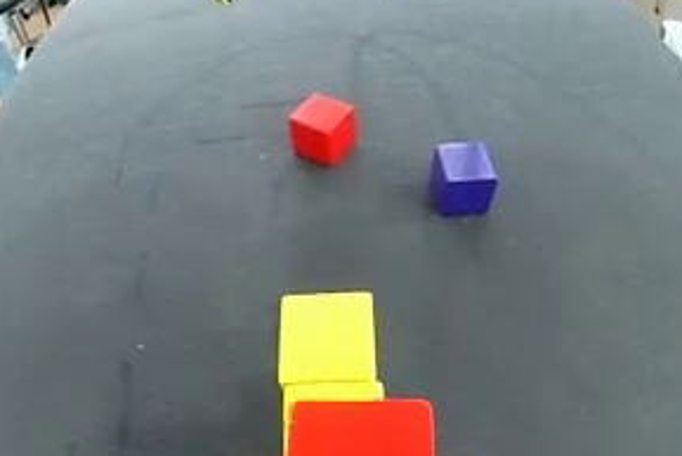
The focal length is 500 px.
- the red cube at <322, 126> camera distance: 293 millimetres
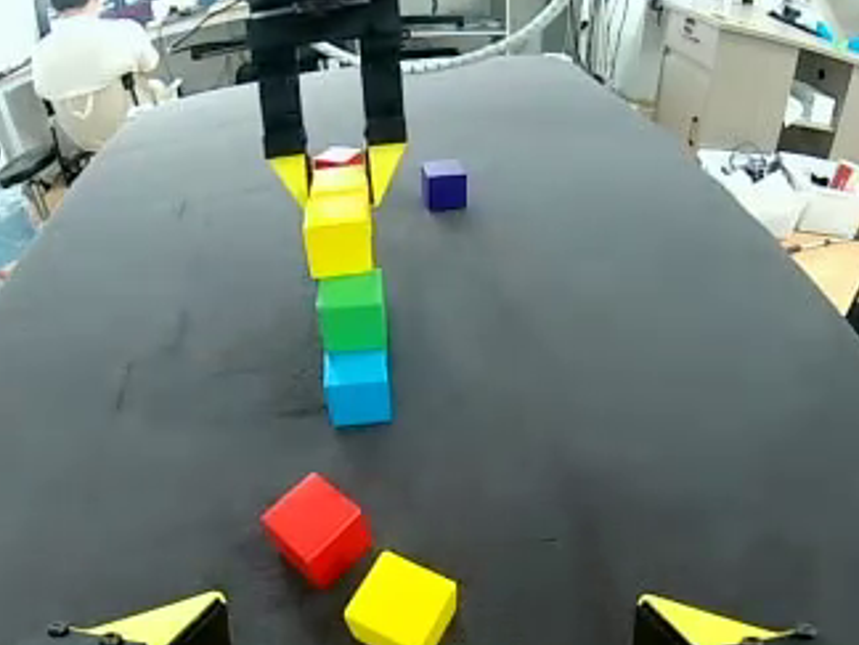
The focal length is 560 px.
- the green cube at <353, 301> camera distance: 256 millimetres
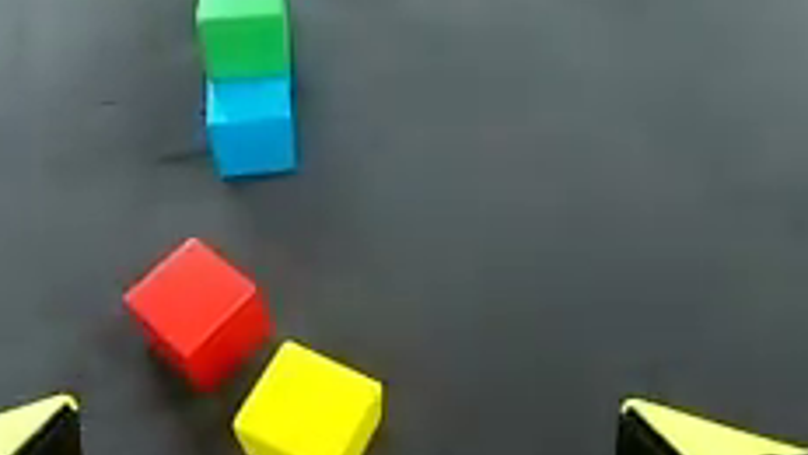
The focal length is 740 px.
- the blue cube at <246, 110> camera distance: 265 millimetres
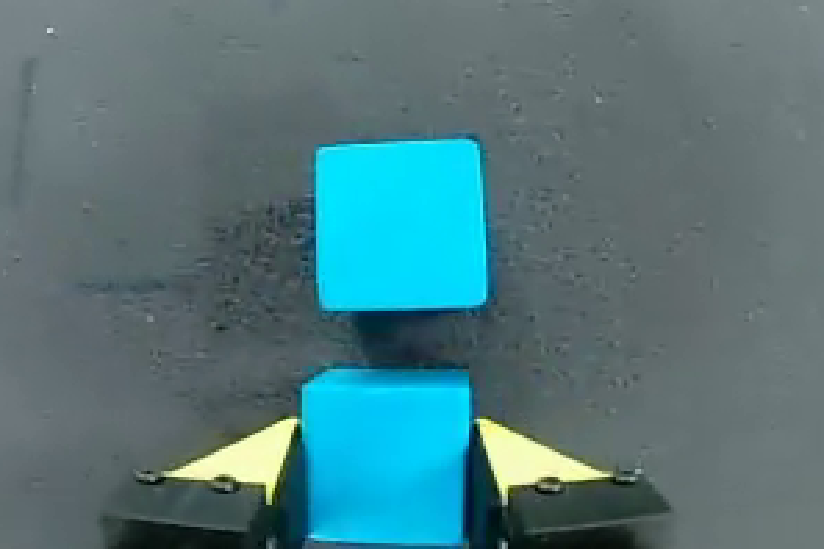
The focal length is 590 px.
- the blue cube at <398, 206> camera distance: 105 millimetres
